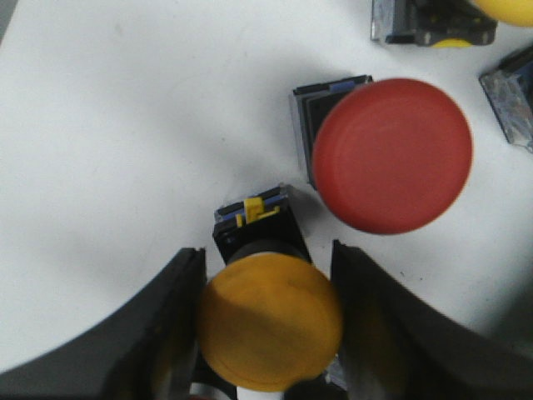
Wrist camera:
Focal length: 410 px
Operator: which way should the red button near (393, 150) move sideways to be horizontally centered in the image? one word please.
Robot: left
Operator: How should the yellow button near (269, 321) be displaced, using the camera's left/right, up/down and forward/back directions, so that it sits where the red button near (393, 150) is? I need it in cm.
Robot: 2.9 right, 4.2 up, 0.6 back
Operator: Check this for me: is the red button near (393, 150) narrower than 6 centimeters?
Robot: Yes
